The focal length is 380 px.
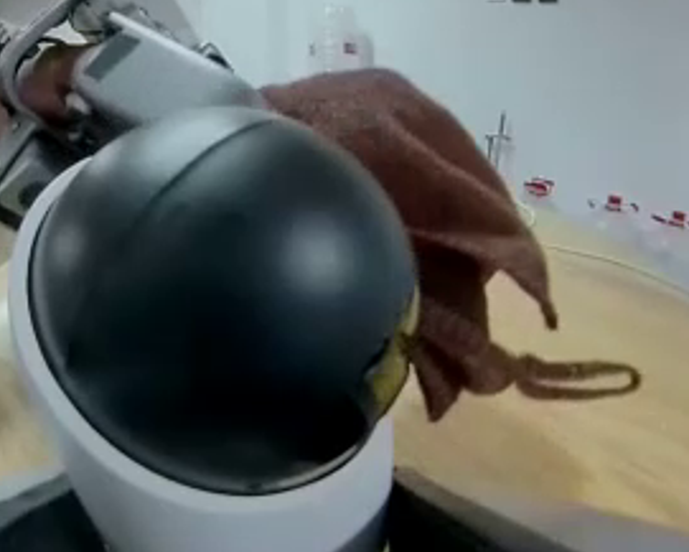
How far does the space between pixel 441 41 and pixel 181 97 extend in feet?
6.214

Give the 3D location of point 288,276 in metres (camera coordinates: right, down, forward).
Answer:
(-0.007, 0.000, 0.047)

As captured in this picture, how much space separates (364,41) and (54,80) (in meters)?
1.934

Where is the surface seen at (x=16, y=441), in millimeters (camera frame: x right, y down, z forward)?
(-114, 61, 98)

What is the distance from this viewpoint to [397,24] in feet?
5.420

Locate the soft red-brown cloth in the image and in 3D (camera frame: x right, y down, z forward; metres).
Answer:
[436, 214], at (0.022, -0.014, 0.093)

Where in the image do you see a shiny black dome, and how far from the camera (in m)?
(219, 316), 0.044 m

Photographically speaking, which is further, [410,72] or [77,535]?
[410,72]

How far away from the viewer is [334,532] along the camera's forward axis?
0.200 ft

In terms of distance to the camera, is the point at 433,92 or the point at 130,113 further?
the point at 433,92

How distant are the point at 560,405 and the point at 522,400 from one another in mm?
17

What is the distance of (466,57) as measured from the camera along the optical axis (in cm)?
160.6

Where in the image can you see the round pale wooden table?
[664,408]

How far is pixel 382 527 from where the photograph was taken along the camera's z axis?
0.251ft

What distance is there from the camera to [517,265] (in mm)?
96

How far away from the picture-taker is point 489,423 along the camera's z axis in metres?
0.144

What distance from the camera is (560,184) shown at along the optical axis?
1.638 meters

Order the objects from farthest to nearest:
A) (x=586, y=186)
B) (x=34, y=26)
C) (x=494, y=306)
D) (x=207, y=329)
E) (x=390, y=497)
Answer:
1. (x=586, y=186)
2. (x=494, y=306)
3. (x=34, y=26)
4. (x=390, y=497)
5. (x=207, y=329)

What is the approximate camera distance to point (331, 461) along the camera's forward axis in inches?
2.18

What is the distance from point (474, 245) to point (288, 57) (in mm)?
2170
